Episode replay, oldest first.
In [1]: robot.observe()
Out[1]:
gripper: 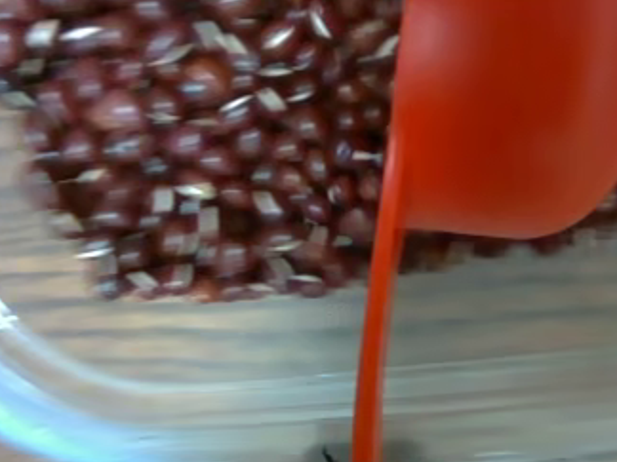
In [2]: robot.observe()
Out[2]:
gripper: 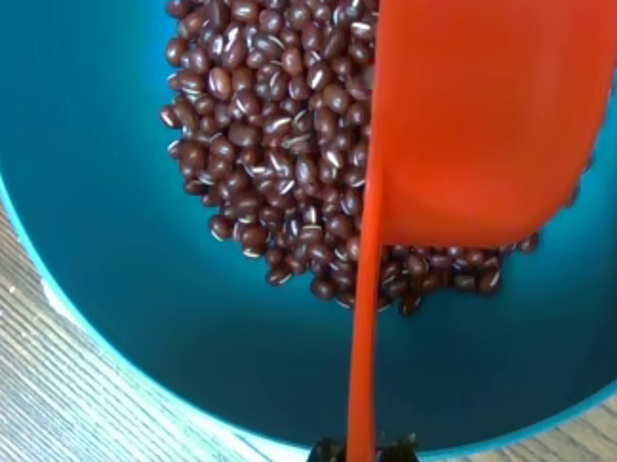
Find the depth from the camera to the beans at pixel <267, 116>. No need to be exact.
17 centimetres
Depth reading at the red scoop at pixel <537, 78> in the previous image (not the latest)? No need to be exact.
8 centimetres
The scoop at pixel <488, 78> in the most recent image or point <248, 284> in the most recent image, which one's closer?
the scoop at pixel <488, 78> in the most recent image
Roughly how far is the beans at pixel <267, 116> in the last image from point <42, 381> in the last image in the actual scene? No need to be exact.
17 centimetres
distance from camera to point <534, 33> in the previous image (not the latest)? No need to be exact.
8 centimetres
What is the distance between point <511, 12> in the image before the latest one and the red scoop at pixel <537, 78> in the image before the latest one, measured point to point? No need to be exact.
1 centimetre
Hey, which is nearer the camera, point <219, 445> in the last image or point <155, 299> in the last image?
point <155, 299> in the last image
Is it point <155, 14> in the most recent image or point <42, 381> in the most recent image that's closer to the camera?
point <155, 14> in the most recent image
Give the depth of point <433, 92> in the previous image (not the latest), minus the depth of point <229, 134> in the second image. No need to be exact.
-9 centimetres
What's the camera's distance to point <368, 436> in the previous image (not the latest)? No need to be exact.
8 centimetres
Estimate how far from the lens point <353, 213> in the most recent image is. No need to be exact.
17 centimetres
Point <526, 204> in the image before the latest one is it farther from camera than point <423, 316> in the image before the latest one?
nope
